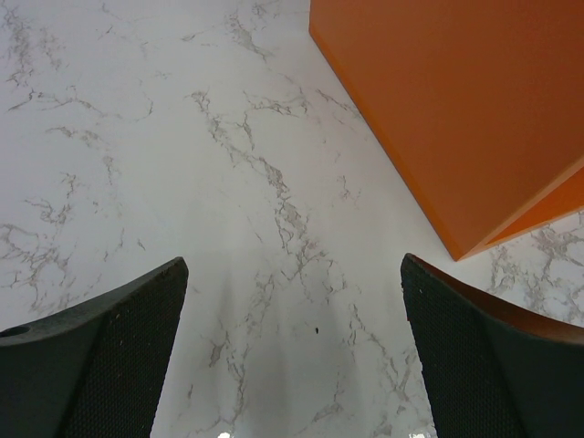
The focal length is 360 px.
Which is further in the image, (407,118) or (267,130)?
(267,130)

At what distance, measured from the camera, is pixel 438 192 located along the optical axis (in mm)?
219

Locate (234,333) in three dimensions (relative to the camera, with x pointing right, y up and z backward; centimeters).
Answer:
(-3.6, -6.4, -20.4)

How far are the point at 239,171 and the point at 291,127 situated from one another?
55mm

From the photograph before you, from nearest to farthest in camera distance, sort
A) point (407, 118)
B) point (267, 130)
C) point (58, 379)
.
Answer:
1. point (58, 379)
2. point (407, 118)
3. point (267, 130)

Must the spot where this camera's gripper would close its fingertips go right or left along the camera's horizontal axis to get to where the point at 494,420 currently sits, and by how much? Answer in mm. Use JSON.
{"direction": "right", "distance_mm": 47}

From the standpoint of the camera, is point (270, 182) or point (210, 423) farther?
point (270, 182)

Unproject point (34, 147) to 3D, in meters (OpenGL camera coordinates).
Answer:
(-0.192, 0.053, -0.257)

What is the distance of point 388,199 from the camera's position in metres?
0.25

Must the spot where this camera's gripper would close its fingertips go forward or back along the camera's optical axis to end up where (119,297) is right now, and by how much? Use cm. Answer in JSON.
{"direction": "back", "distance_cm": 4.7}

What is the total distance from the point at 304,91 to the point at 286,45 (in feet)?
0.20

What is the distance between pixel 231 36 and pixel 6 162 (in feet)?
0.67

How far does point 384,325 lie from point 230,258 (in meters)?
0.10

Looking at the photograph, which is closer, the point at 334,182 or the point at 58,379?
the point at 58,379

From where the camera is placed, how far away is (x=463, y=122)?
18.0 cm

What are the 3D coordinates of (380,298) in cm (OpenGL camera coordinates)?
(5.0, -4.7, -21.5)

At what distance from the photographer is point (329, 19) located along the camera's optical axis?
280 millimetres

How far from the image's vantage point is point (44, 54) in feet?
0.99

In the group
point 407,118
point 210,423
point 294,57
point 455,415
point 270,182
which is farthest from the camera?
point 294,57

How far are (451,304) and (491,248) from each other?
15.4cm

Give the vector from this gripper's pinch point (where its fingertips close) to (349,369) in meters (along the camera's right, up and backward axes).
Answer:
(0.031, -0.063, -0.047)

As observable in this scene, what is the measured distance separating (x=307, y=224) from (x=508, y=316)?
0.519ft

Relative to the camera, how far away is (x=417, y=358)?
7.86 inches

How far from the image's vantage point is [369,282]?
0.22 meters

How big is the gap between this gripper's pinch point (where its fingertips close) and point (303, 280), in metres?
0.07

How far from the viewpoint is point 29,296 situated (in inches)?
8.28

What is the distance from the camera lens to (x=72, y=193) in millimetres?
241
